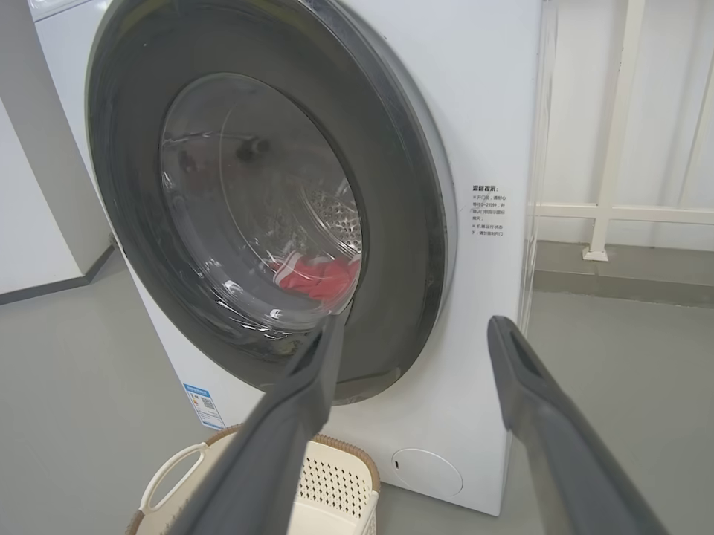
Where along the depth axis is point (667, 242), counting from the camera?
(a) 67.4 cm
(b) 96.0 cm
(b) 96.0 cm
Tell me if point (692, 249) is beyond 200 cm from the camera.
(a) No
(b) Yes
(a) No
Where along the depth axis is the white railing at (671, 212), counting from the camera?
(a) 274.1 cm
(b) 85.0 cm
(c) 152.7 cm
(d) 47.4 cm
(b) 85.0 cm
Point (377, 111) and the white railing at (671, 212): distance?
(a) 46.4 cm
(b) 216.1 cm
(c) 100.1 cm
(c) 100.1 cm
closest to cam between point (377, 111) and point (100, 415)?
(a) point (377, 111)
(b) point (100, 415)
(a) point (377, 111)
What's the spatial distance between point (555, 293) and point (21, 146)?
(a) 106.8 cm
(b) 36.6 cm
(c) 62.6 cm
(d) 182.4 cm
(d) 182.4 cm
